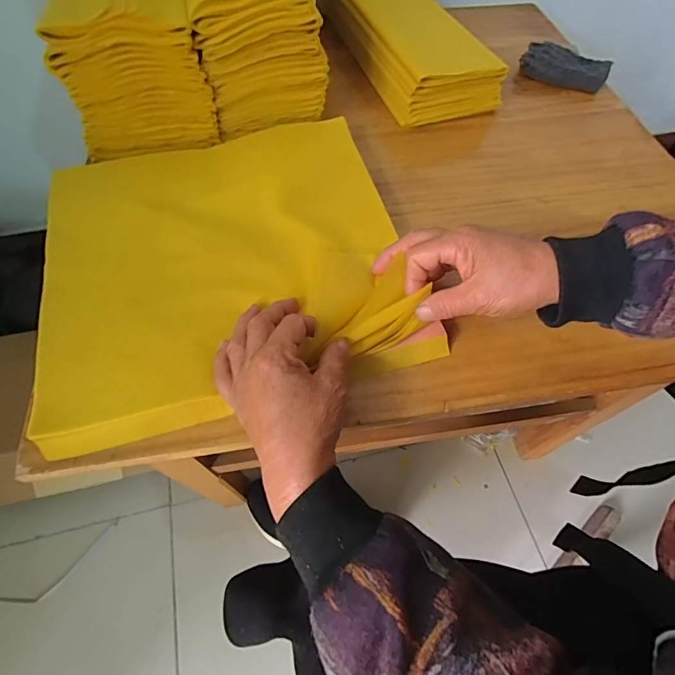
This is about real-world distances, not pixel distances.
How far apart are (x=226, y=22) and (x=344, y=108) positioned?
174mm

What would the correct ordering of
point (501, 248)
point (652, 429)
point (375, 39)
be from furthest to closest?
point (652, 429) > point (375, 39) > point (501, 248)

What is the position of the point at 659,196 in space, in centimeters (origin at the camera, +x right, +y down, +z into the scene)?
(34.8, -15.2, 44.0)

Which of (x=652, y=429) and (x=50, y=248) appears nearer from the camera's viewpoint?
(x=50, y=248)

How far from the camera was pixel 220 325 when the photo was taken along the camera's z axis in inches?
13.17

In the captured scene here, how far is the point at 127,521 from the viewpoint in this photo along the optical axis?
70.1 cm

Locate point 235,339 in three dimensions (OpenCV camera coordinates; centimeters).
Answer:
(-7.8, 0.1, 31.2)

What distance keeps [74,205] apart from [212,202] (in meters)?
0.136

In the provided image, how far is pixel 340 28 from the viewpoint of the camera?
592 mm

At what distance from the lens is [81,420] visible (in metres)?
0.294

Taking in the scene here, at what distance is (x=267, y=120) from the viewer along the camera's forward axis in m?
0.463

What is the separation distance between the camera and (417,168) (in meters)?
0.464

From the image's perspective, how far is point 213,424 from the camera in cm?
31.5

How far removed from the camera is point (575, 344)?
349mm

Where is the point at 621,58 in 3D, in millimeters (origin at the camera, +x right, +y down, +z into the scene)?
(667, -654, 957)

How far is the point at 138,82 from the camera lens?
0.395 m

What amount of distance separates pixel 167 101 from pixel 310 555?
0.439 metres

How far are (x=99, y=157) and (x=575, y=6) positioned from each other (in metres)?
1.037

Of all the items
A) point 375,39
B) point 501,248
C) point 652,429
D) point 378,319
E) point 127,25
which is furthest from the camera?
point 652,429

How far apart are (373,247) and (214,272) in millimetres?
145

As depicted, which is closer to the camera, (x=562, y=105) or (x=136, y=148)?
(x=136, y=148)

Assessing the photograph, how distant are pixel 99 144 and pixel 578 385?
1.722ft

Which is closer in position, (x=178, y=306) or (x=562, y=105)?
(x=178, y=306)
